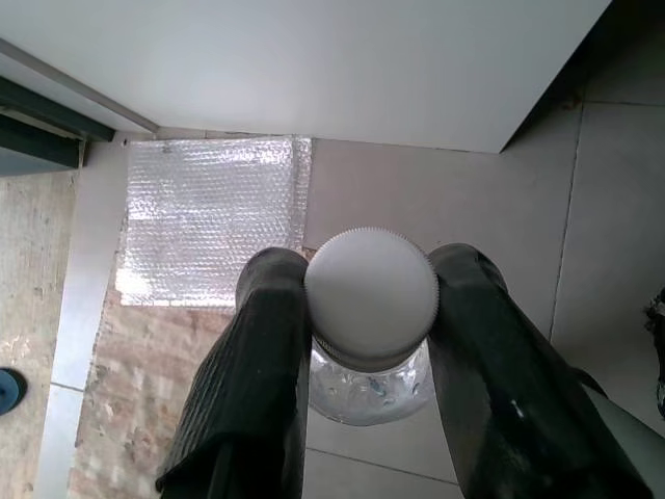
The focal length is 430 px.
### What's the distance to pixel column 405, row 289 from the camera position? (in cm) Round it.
8

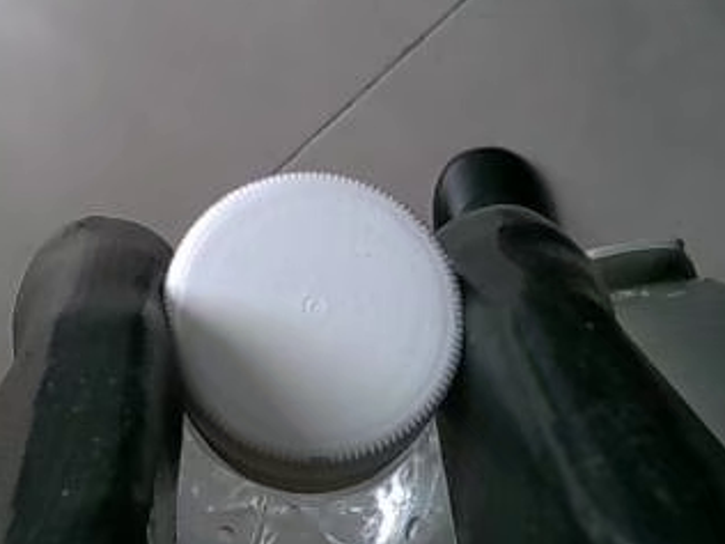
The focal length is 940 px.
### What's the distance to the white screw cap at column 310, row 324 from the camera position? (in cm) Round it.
8

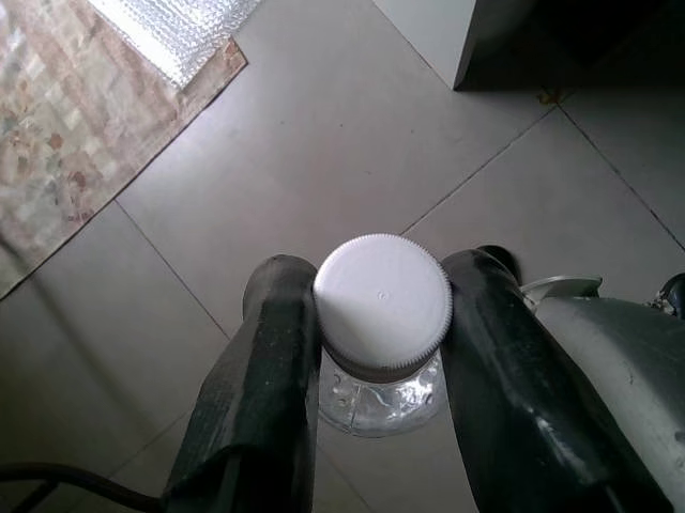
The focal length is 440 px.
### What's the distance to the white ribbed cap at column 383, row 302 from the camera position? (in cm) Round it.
8

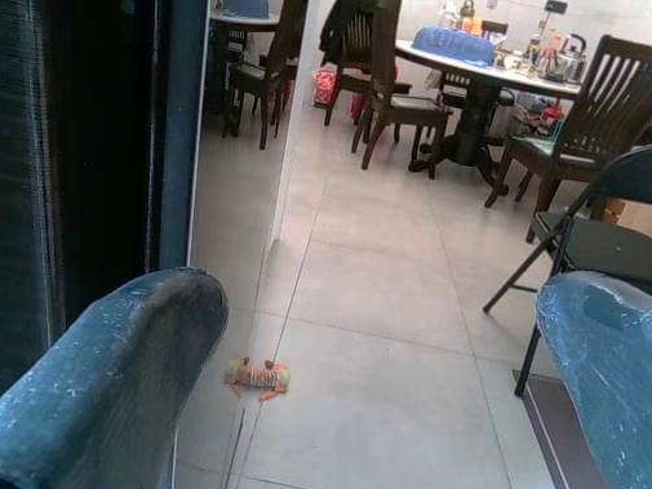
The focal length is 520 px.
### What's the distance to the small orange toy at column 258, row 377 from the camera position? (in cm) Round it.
117

